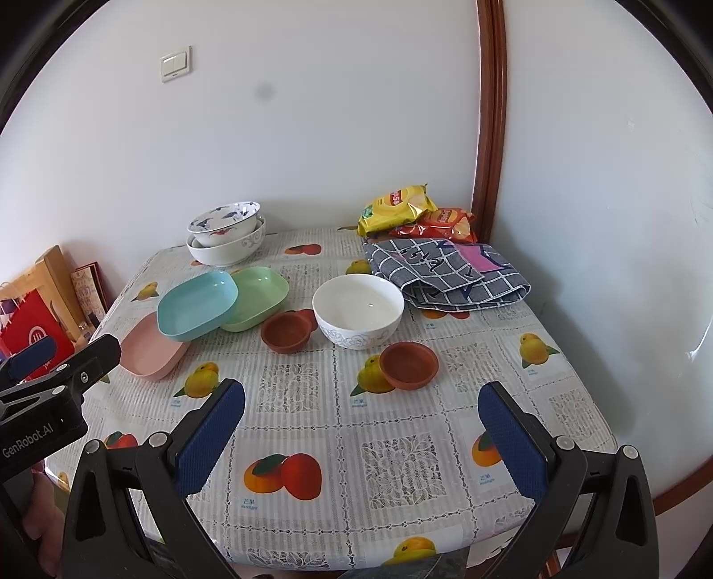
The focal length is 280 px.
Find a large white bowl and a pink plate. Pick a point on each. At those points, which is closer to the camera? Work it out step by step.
Large white bowl: pixel (357, 308), depth: about 41.2 cm
Pink plate: pixel (149, 354), depth: about 34.8 cm
Comparison: 34.8 < 41.2
Closer: pink plate
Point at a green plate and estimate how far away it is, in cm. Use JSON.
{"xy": [263, 290], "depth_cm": 48.5}
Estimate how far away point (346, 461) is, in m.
0.252
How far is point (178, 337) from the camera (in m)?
0.315
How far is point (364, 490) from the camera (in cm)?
22.7
